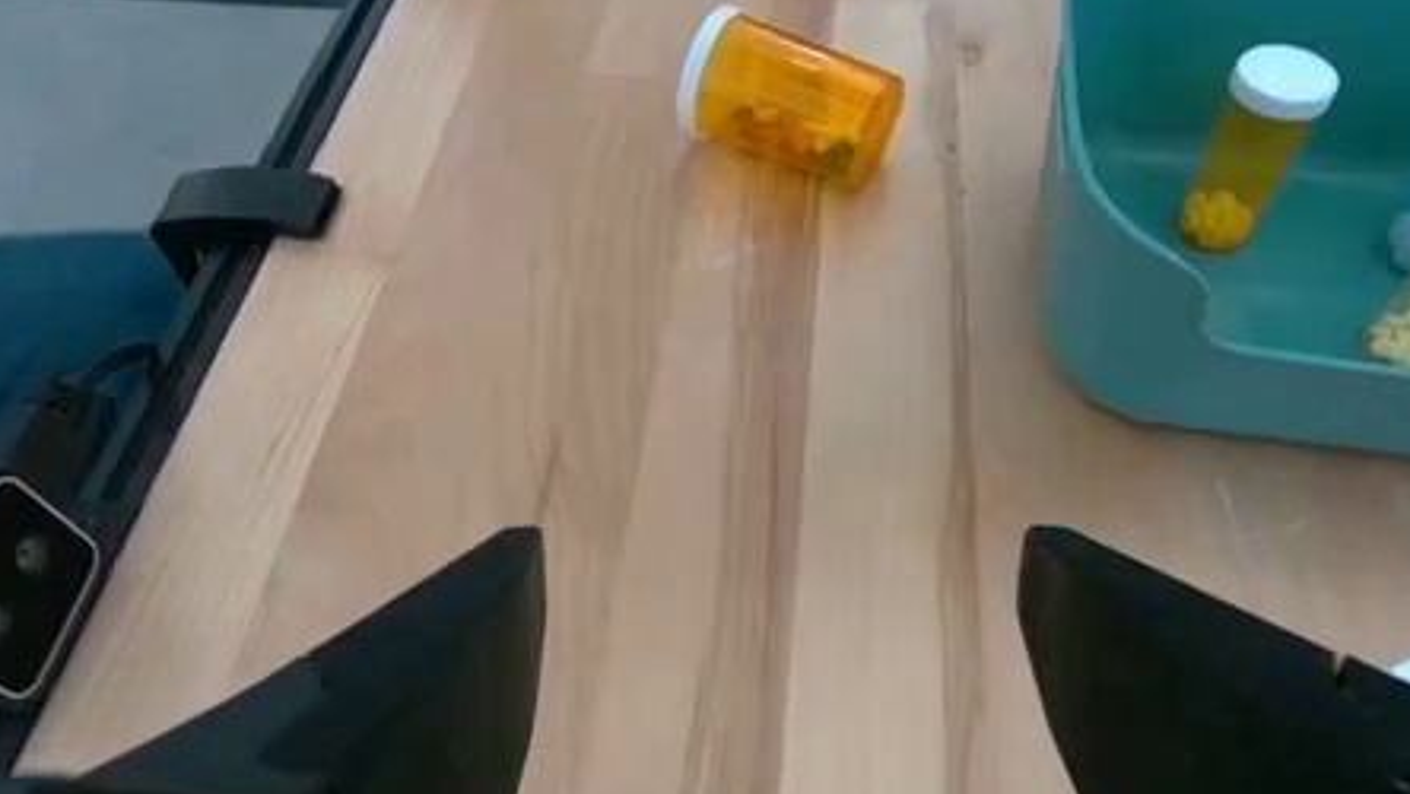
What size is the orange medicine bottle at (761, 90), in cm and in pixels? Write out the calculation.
Actual span ≈ 7.2 cm
Opposite edges: (688, 60), (887, 143)
Apparent span = √((887 − 688)² + (143 − 60)²) = 216 px
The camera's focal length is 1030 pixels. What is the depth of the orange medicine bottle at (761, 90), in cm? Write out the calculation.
Distance from the camera = focal length × actual span ÷ apparent span = 1030 × 7.2 ÷ 216 = 34.3 cm
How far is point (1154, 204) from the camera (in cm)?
34.1
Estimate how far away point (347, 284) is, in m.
0.335
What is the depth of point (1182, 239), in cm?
33.2
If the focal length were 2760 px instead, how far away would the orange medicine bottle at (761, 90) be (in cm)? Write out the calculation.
Distance from the camera = focal length × actual span ÷ apparent span = 2760 × 7.2 ÷ 216 = 92.0 cm
